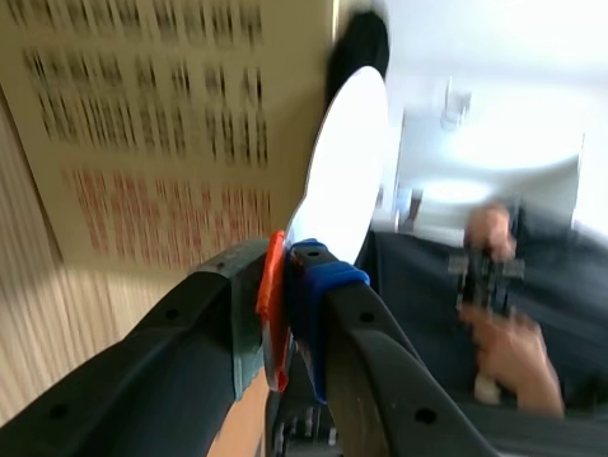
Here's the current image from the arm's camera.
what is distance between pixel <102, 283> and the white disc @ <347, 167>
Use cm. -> Close to 14.2 centimeters.
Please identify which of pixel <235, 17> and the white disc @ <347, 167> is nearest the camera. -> That's pixel <235, 17>.
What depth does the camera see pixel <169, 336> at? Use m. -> The depth is 0.080 meters.
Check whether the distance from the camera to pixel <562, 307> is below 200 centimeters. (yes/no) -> yes
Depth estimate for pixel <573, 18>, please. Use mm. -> Depth: 2006 millimeters.
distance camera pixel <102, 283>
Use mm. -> Estimated at 238 millimeters.
